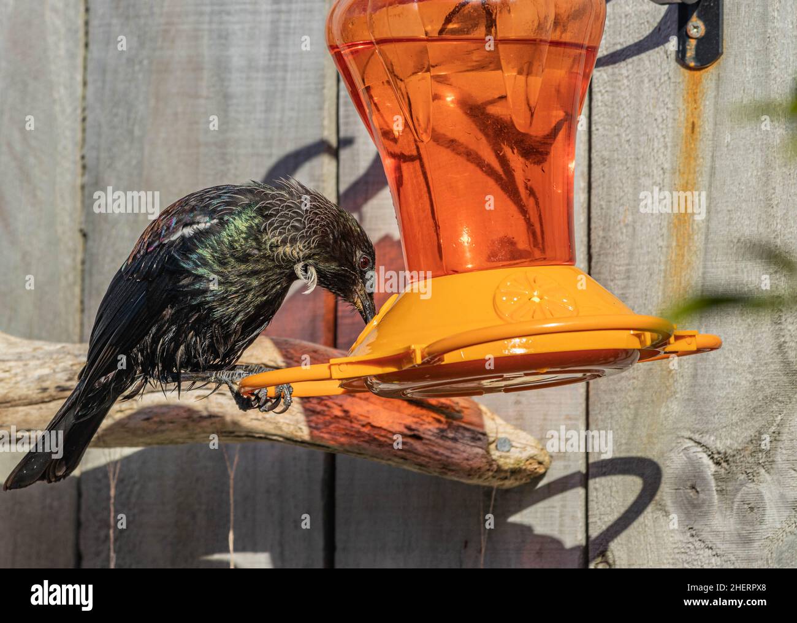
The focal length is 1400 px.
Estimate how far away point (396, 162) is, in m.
0.760
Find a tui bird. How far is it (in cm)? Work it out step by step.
Pixel: (207, 300)
Edge pixels: (3, 485), (335, 205)
Size in pixels = √((335 - 3)² + (485 - 205)²) = 434 px
Physical size ≈ 25.8 cm
Distance = focal length × physical size / size in pixels = 1400 × 25.8 / 434 = 83.2 cm
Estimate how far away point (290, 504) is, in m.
0.966
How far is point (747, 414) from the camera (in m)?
0.915
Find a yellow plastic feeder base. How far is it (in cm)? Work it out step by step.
Pixel: (491, 338)
Edge pixels: (240, 386), (718, 338)
Size in pixels = √((718 - 240)² + (386 - 338)²) = 480 px
Physical size ≈ 22.8 cm
Distance = focal length × physical size / size in pixels = 1400 × 22.8 / 480 = 66.5 cm
